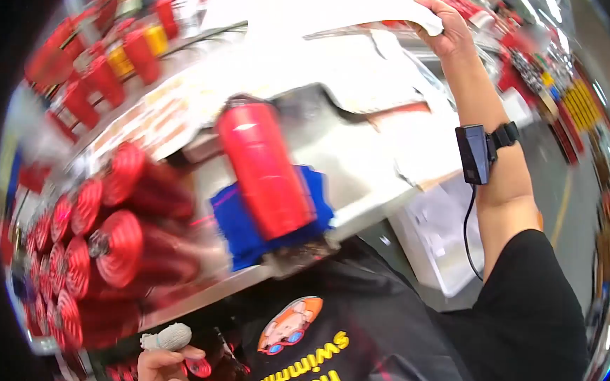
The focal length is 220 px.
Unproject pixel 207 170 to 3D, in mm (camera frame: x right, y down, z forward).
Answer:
(-174, -36, 359)

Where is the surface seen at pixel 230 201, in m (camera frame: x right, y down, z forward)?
(-0.119, 0.017, 0.333)

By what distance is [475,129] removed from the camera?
17.5cm

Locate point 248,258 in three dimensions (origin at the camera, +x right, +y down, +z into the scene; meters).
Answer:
(-0.086, 0.100, 0.304)

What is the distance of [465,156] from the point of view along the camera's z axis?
0.192m

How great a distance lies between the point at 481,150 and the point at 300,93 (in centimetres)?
33.2

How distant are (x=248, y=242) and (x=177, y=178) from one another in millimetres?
183

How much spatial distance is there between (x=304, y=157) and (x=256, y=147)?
393 mm

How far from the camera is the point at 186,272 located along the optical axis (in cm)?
27.9

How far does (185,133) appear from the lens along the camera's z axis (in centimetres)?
32.7

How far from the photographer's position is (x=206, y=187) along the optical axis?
0.351 metres

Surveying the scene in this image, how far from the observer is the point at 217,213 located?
337 millimetres

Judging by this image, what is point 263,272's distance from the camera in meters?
0.290

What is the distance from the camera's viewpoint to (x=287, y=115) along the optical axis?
15.83 inches

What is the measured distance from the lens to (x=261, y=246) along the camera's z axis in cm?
30.3
